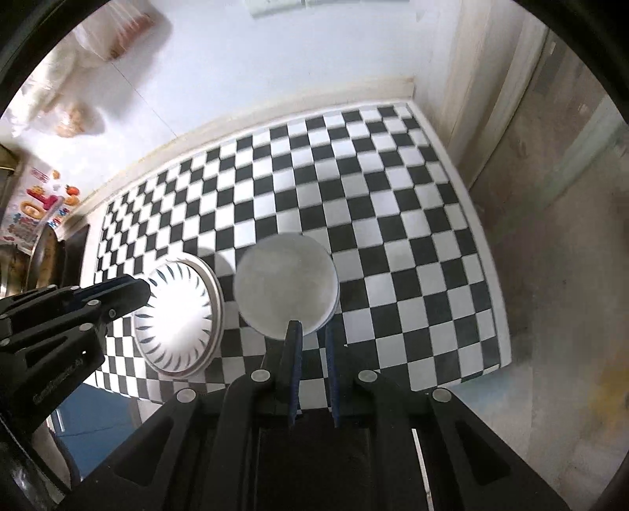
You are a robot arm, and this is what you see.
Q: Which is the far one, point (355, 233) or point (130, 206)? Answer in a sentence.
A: Out of point (355, 233) and point (130, 206), the one further from the camera is point (130, 206).
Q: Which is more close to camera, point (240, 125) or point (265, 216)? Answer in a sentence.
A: Between point (240, 125) and point (265, 216), the lens is nearest to point (265, 216).
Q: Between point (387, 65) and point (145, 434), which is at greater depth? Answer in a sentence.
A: Looking at point (387, 65) and point (145, 434), the one further back is point (387, 65).
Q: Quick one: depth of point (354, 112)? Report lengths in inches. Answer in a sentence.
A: The z-distance from the camera to point (354, 112) is 17.4 in.
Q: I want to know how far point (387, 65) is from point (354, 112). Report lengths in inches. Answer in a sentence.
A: The real-world distance between point (387, 65) and point (354, 112) is approximately 5.4 in.
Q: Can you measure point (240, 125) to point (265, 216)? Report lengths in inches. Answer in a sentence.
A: Point (240, 125) and point (265, 216) are 10.3 in apart.
